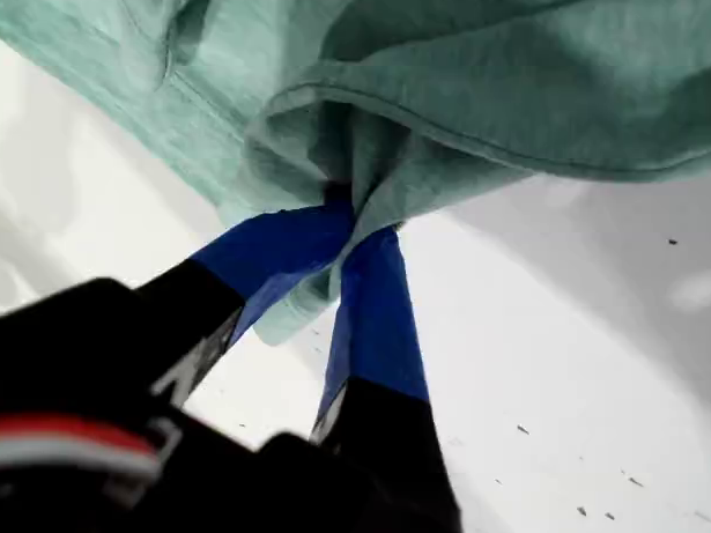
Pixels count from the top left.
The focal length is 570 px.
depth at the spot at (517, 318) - 16.9 centimetres
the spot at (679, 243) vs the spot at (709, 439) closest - the spot at (679, 243)
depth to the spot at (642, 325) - 14.8 centimetres
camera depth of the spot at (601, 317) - 15.3 centimetres
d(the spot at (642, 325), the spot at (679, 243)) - 2.7 centimetres
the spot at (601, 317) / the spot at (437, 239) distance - 4.9 centimetres
